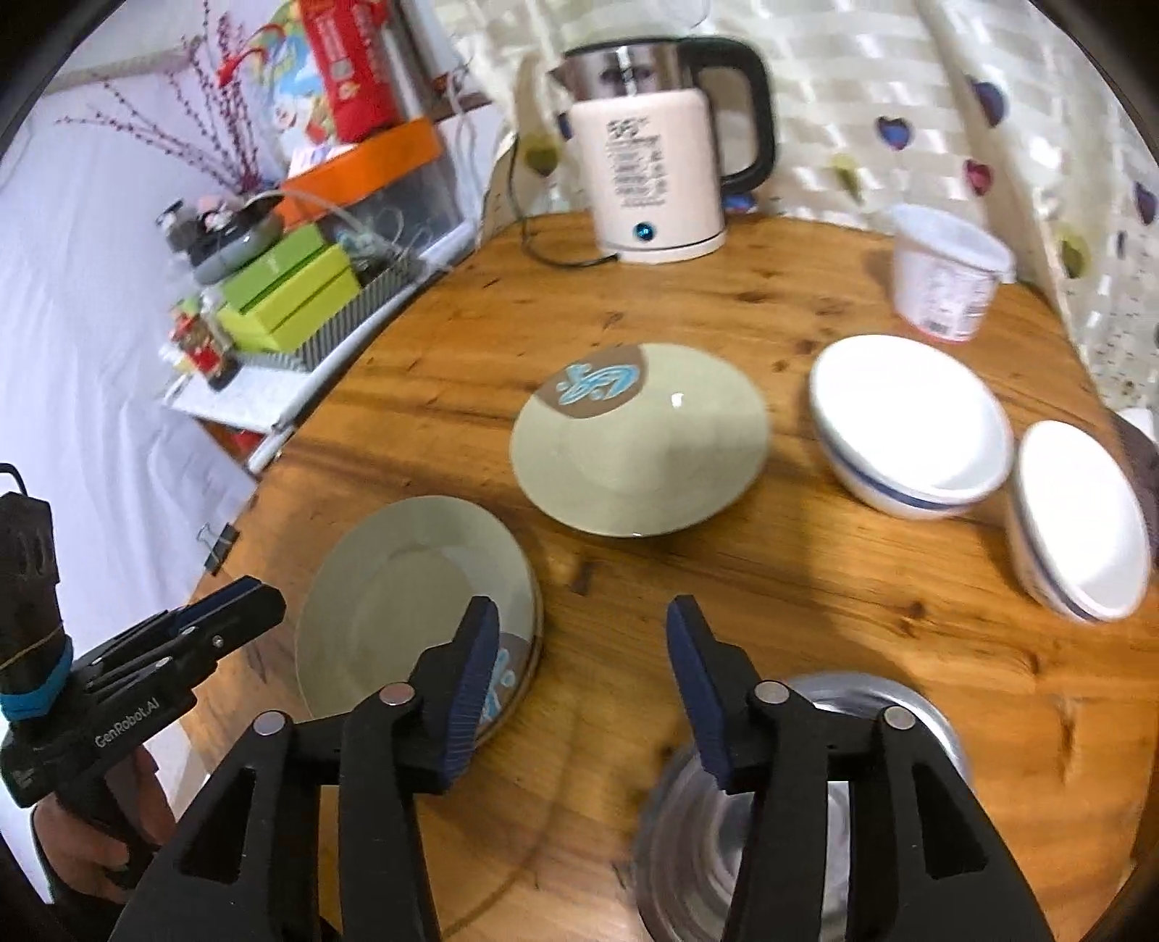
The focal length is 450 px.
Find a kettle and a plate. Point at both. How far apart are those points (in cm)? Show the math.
Kettle: pixel (642, 119), depth ≈ 28.2 cm
Plate: pixel (645, 440), depth ≈ 25.7 cm
Difference across the image ≈ 29.2 cm
Depth difference = 28.2 − 25.7 = 2.5 cm
Total distance = √(difference across the image² + depth difference²) = √(29.2² + 2.5²) = 29.3 cm
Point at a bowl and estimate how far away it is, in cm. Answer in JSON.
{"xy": [911, 430], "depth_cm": 19.3}
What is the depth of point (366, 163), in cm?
43.0
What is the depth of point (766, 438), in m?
0.223
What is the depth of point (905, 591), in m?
0.173
